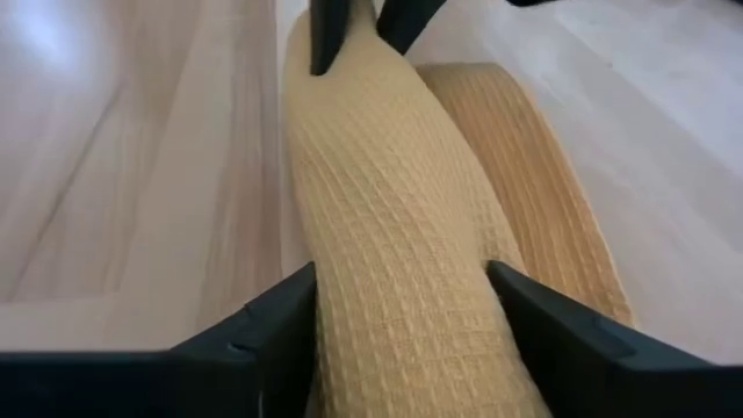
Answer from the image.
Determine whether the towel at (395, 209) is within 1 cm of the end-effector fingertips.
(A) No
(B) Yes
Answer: (A) No
